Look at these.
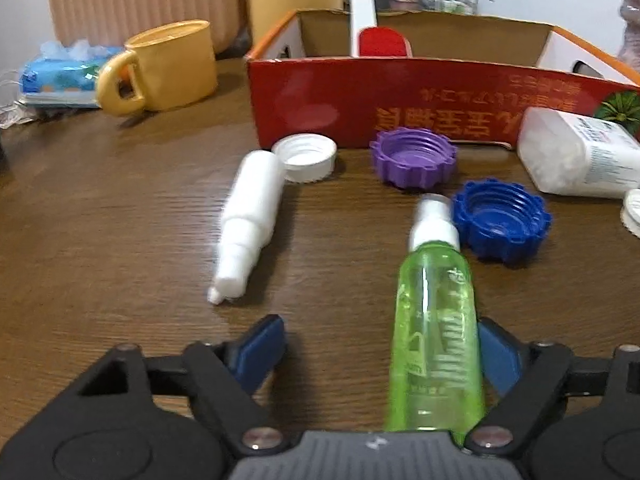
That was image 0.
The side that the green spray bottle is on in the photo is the right.
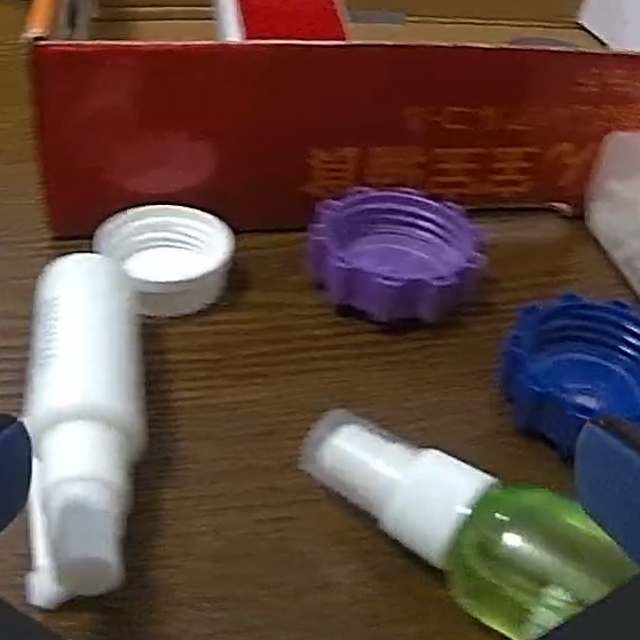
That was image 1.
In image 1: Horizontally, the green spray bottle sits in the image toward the right.
